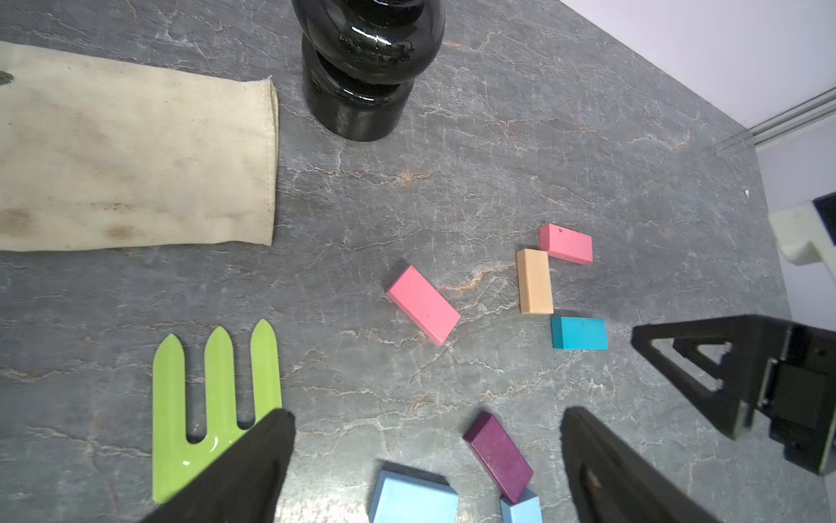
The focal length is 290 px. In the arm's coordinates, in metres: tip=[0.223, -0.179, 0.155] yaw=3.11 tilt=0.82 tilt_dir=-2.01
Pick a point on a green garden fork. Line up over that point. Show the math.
Green garden fork: pixel (181, 458)
Where the gripper would land: (347, 378)
Offset right in the image ≈ -0.096 m
Offset up in the image ≈ -0.037 m
Image right, in the arm's axes = (cos(yaw), sin(yaw)) = (cos(3.11), sin(3.11)) = (-1.000, 0.032)
Image up, in the arm's axes = (-sin(yaw), cos(yaw)) = (-0.032, -1.000)
Move = offset right · image right + offset up · image up = -0.096 · (-1.000, 0.032) + (-0.037) · (-0.032, -1.000) = (0.097, 0.034) m
Target = tip + move = (0.223, -0.179) + (0.097, 0.034) = (0.320, -0.145) m
Distance to move = √(0.097² + 0.034²) = 0.103 m
Already lined up (within 0.02 m)? 0.103 ≥ 0.02, so no
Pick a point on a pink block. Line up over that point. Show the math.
Pink block: pixel (413, 295)
Where the gripper would land: (347, 378)
Offset right in the image ≈ 0.047 m
Offset up in the image ≈ 0.060 m
Image right, in the arm's axes = (cos(yaw), sin(yaw)) = (cos(3.11), sin(3.11)) = (-1.000, 0.032)
Image up, in the arm's axes = (-sin(yaw), cos(yaw)) = (-0.032, -1.000)
Move = offset right · image right + offset up · image up = 0.047 · (-1.000, 0.032) + 0.060 · (-0.032, -1.000) = (-0.049, -0.058) m
Target = tip + move = (0.223, -0.179) + (-0.049, -0.058) = (0.174, -0.237) m
Distance to move = √((-0.049)² + (-0.058)²) = 0.076 m
Already lined up (within 0.02 m)? 0.076 ≥ 0.02, so no
